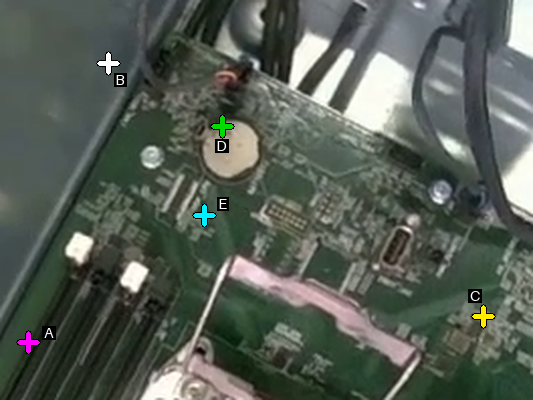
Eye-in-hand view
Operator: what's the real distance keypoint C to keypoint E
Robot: 10.2cm
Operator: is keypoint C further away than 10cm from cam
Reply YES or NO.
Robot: YES
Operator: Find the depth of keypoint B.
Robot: 25.4cm
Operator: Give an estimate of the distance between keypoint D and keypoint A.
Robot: 10.0cm
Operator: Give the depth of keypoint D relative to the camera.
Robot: 27.9cm
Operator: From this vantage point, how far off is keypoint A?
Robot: 27.0cm
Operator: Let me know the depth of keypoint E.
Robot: 27.9cm
